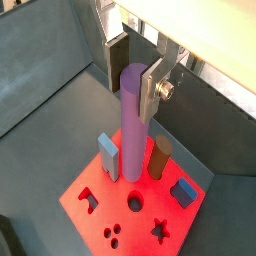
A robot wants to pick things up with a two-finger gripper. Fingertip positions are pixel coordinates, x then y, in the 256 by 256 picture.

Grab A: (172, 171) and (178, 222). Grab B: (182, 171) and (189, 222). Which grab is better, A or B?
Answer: B

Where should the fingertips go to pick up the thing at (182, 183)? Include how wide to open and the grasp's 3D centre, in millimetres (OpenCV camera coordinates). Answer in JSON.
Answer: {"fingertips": [[182, 219], [184, 174]], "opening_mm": 73, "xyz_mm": [122, 106, 324]}

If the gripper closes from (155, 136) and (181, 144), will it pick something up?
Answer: No

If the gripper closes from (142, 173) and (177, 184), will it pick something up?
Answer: No

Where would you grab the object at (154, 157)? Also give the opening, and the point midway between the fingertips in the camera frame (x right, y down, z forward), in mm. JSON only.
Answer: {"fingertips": [[147, 146], [173, 163]], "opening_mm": 55, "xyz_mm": [69, 40, 307]}

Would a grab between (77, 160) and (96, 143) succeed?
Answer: No

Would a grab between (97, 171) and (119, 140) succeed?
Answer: Yes

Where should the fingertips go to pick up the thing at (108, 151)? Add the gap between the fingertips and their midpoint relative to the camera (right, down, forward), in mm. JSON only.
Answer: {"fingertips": [[95, 135], [124, 175]], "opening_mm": 86, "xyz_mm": [-31, 39, 304]}

